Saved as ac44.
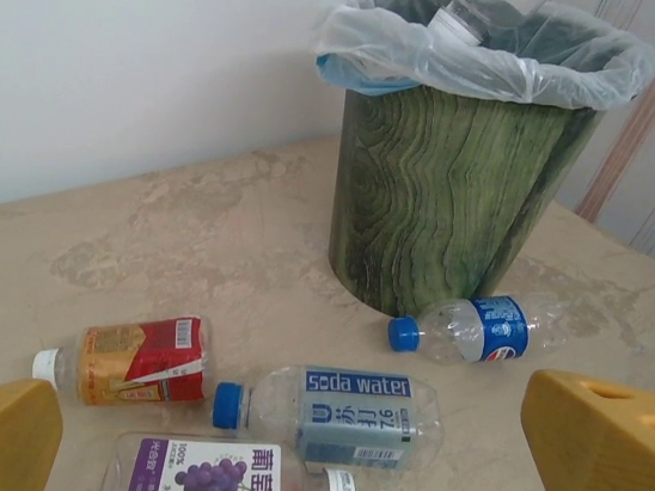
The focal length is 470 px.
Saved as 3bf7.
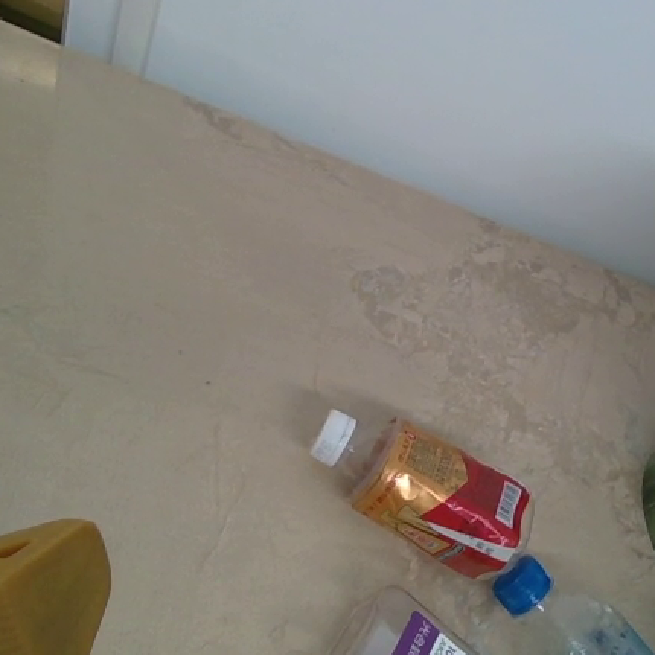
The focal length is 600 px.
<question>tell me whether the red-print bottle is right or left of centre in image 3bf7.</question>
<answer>Right</answer>
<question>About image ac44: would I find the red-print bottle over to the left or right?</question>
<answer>Left</answer>
